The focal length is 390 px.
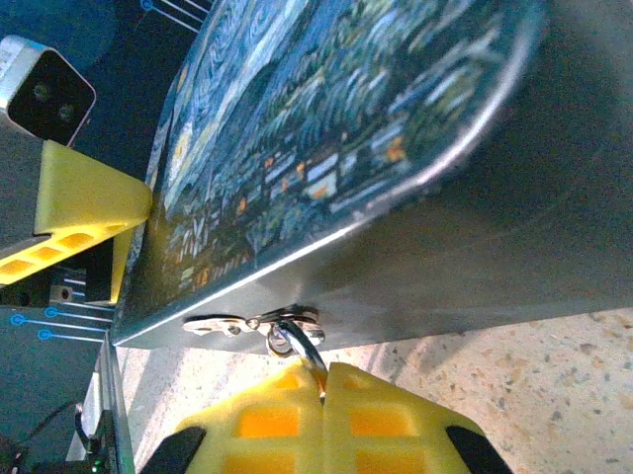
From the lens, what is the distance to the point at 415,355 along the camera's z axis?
12.2 centimetres

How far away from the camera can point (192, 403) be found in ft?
0.859

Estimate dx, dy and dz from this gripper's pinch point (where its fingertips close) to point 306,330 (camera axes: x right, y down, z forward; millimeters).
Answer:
(-4, -12, 5)

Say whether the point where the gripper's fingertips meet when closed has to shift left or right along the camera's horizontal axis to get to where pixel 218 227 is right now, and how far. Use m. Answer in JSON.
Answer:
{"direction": "left", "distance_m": 0.023}

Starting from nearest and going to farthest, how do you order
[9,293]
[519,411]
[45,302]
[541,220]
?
[541,220], [519,411], [9,293], [45,302]

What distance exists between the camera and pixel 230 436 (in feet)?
0.201

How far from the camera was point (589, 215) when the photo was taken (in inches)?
1.98

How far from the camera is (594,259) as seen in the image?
0.199ft

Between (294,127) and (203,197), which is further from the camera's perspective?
(203,197)

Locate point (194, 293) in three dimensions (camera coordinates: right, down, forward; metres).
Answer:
(-0.027, 0.012, 0.084)

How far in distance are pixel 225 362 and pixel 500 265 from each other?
0.207m

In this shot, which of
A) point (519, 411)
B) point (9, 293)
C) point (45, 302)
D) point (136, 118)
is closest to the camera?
point (519, 411)

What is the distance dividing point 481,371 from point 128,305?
0.382ft

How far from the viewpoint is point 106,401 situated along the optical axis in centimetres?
49.6

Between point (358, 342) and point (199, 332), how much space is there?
0.184ft

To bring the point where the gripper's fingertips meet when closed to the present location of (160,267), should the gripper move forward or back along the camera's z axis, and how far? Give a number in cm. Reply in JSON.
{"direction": "forward", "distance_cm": 2.1}

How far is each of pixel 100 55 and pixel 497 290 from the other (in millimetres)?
684

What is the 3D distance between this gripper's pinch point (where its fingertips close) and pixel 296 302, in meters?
0.026

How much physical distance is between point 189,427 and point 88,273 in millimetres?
193

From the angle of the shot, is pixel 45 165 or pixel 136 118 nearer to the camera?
pixel 45 165

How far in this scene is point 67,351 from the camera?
0.621 meters

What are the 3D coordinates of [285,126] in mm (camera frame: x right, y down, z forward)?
(-6, -20, 67)

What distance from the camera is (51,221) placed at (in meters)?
0.127

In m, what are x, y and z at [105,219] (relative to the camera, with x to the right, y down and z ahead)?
(-0.076, -0.008, 0.138)

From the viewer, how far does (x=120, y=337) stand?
133mm

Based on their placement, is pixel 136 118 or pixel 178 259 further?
pixel 136 118

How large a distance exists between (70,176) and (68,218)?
1.6 centimetres
